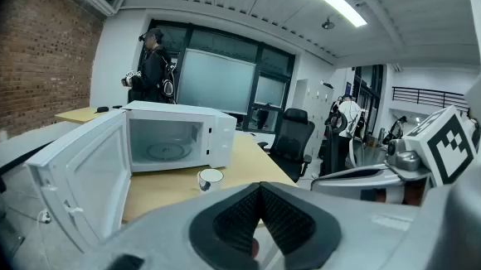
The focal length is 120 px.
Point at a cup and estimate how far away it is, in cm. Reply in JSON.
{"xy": [209, 179], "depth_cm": 35.0}
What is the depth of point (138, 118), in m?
0.336
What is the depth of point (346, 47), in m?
2.059
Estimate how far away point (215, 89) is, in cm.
223.3
